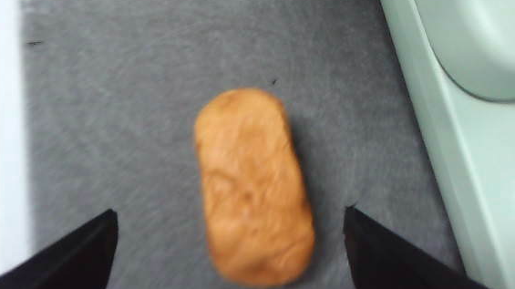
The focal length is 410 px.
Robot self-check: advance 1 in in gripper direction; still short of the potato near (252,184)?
Yep.

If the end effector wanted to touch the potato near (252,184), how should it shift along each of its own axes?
Right: 0.4 in; down: 0.8 in; forward: 2.3 in.

